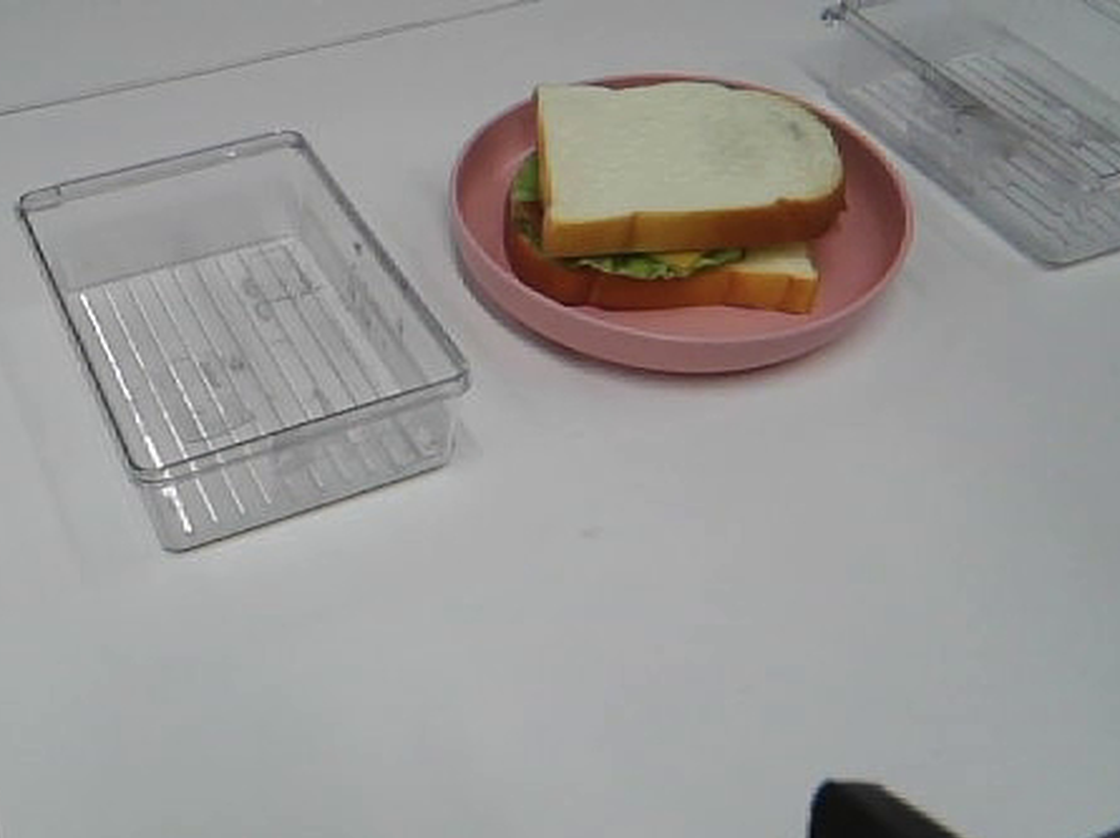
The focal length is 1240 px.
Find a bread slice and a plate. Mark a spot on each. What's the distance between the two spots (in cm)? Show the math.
Bread slice: pixel (685, 162), depth ≈ 54.9 cm
Plate: pixel (859, 252), depth ≈ 56.9 cm
Offset in the image plane ≈ 9.1 cm
Depth offset = 56.9 - 54.9 = 2.0 cm
Distance = sqrt(offset in the image plane^2 + depth offset^2) = sqrt(9.1^2 + 2.0^2) = 9.3 cm
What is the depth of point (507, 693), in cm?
42.9
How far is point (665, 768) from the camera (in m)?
0.41
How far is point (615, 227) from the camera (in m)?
0.53
